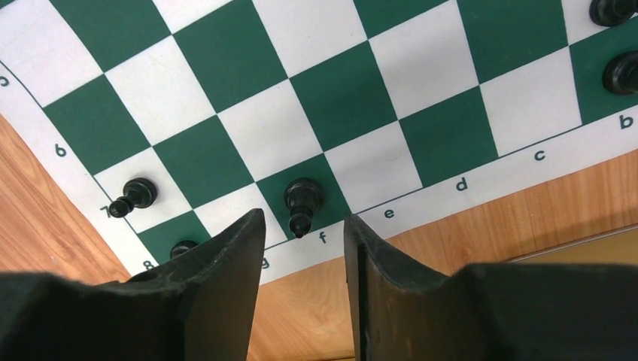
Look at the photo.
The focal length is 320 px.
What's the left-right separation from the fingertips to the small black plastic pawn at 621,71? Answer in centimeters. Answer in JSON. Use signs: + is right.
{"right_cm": 12.9}

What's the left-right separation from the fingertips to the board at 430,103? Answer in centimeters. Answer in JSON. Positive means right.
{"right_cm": 5.7}

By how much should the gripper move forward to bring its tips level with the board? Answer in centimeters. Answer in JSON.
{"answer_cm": 3.5}

